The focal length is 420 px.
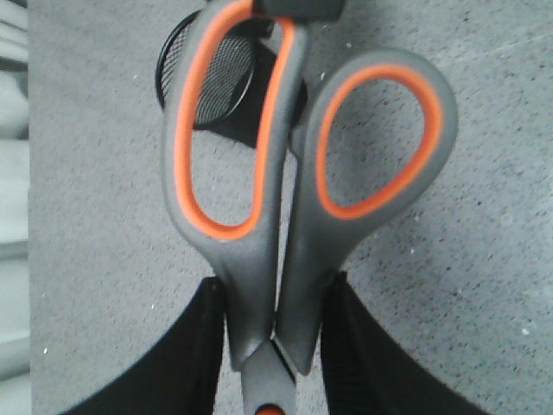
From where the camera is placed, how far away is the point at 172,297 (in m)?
0.420

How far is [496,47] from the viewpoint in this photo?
30.7 centimetres

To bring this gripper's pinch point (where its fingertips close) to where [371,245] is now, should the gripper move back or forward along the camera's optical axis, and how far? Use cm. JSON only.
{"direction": "forward", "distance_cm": 21.8}

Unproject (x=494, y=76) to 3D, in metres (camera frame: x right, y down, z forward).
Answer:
(0.155, -0.081, 0.306)

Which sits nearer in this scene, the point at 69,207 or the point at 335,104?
the point at 335,104

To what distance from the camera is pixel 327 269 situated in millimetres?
126

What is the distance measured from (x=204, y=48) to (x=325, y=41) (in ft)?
0.900

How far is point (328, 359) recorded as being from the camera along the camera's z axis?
0.334 feet

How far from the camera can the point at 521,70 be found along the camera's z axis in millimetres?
298

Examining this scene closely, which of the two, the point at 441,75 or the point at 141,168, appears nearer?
the point at 441,75

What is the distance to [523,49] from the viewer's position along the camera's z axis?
299 mm

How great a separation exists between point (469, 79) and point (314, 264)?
24.9cm

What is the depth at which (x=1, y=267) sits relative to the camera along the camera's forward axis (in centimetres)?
51.1

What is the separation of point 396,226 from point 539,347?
0.118 m

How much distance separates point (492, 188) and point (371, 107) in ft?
0.360

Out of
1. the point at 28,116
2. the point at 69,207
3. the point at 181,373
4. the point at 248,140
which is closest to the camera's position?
the point at 181,373

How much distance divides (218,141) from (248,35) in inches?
5.26

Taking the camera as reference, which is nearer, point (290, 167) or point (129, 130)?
point (290, 167)

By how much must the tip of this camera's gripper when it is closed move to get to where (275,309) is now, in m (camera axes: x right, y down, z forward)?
(0.000, 0.004, 0.017)

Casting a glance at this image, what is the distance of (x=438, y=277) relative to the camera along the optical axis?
1.015ft

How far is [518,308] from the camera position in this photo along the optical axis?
28.5cm

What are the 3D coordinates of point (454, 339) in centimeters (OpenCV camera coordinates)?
(12.4, 10.4, 30.1)

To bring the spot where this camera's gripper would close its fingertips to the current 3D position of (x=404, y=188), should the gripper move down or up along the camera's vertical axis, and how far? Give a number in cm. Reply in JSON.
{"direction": "up", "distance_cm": 3.3}

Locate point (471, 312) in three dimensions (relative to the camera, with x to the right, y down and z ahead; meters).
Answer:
(0.135, 0.085, 0.298)

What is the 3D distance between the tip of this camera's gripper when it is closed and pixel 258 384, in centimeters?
3.0

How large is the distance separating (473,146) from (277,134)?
23.4 cm

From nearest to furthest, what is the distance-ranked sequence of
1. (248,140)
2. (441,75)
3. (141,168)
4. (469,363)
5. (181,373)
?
(181,373) → (441,75) → (469,363) → (248,140) → (141,168)
